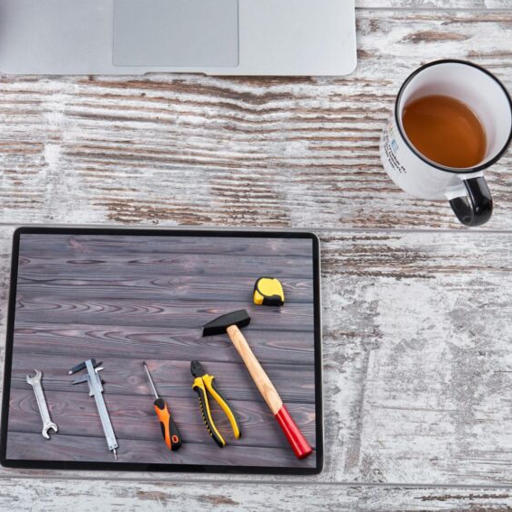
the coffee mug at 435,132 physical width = 0.10 metres.
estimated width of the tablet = 0.27 metres.
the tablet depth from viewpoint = 0.76 metres.
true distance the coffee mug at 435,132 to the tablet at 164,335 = 0.28 metres.
